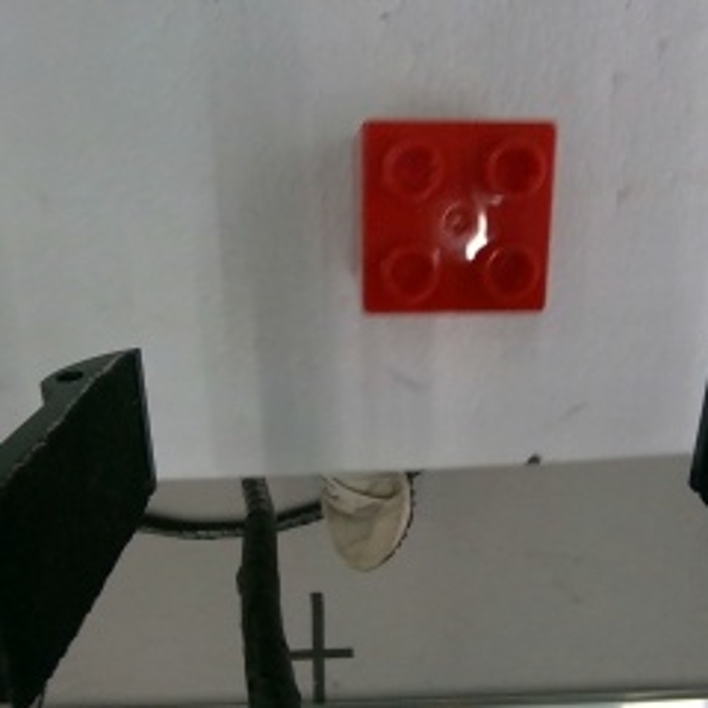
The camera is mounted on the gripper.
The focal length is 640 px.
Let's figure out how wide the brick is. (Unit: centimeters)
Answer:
3.1
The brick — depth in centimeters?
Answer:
10.7
